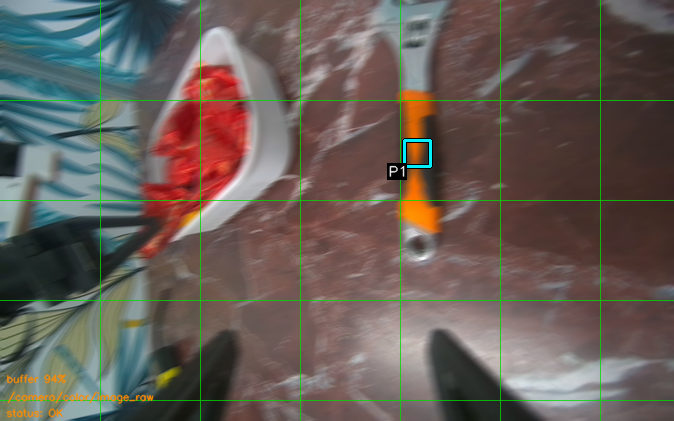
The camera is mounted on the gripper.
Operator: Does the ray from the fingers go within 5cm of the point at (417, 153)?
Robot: No
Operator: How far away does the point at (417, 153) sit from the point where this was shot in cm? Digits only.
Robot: 17
